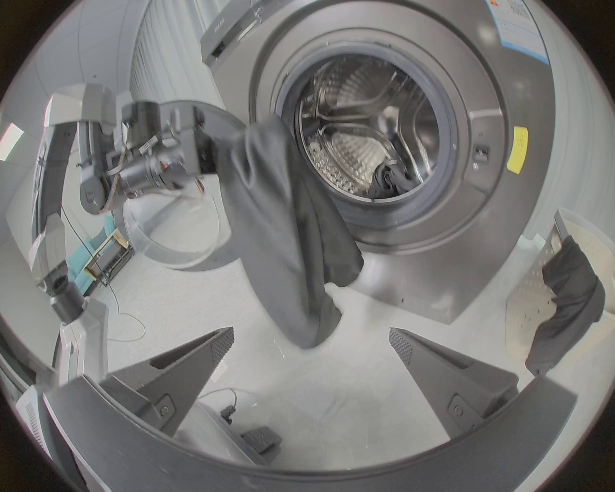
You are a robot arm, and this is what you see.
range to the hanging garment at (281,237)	17.0 centimetres
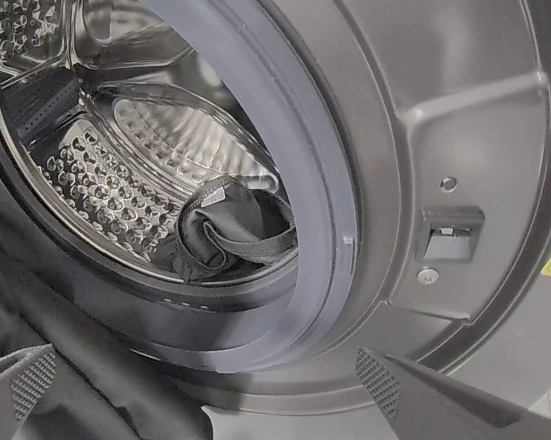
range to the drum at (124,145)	49.8 centimetres
